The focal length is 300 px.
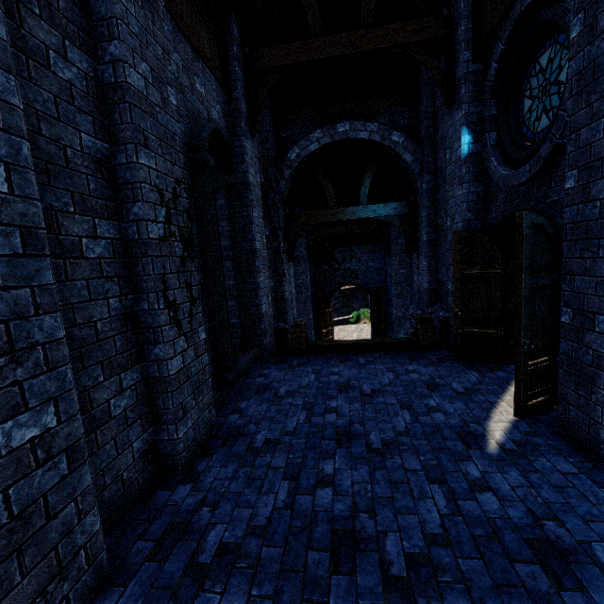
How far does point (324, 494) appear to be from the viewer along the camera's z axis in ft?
9.77

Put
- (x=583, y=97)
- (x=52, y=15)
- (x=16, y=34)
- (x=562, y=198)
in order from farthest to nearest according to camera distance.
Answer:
(x=562, y=198) → (x=583, y=97) → (x=52, y=15) → (x=16, y=34)

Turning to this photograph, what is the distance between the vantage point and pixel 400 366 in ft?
20.3

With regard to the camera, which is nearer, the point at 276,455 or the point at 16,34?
the point at 16,34

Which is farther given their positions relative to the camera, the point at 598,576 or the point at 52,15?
the point at 52,15

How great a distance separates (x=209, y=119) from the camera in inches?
216

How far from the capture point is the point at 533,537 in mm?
2377

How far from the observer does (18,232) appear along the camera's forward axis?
1849 millimetres

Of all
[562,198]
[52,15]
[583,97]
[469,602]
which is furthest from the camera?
[562,198]

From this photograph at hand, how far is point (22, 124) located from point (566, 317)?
519 centimetres

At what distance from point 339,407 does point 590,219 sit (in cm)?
378

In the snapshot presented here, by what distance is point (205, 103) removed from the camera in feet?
17.4

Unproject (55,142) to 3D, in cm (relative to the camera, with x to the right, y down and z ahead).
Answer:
(-200, -129, 244)

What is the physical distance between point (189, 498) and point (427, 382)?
409cm

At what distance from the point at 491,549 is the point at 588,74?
4382 millimetres

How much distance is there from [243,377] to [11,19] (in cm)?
553

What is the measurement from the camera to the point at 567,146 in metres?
3.27

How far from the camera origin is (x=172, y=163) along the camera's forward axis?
361cm

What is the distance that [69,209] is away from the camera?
8.30ft

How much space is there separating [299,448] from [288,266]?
7603 millimetres

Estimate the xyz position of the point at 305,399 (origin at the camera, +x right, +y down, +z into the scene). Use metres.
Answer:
(0.06, 1.64, 5.06)

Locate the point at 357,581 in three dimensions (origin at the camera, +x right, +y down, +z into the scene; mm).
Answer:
(395, 2000, 2158)

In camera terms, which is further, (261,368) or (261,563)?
(261,368)
